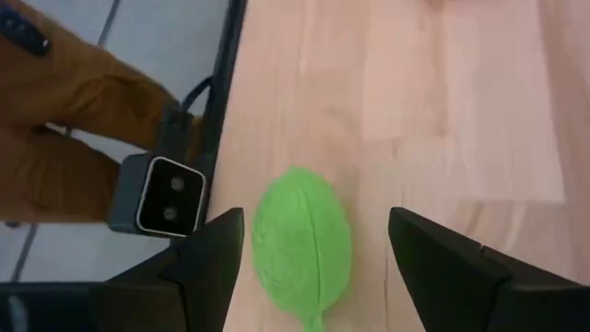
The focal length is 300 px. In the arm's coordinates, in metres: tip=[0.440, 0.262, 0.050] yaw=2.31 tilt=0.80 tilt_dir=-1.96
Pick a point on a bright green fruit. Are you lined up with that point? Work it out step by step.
Bright green fruit: at (302, 248)
Going straight down, the gripper lands at: (345, 230)
Gap right in the image ≈ -0.016 m
Gap up in the image ≈ -0.009 m
Image right, in the arm's axes = (cos(yaw), sin(yaw)) = (cos(2.31), sin(2.31)) = (-0.674, 0.739)
Image up, in the arm's axes = (-sin(yaw), cos(yaw)) = (-0.739, -0.674)
Move = gap right × image right + gap up × image up = -0.016 × (-0.674, 0.739) + (-0.009) × (-0.739, -0.674) = (0.017, -0.006) m
New position = tip + move = (0.440, 0.262) + (0.017, -0.006) = (0.457, 0.256) m
Length of the move = √(0.017² + (-0.006)²) = 0.018 m
Lined up (within 0.02 m)? 0.018 < 0.02, so yes
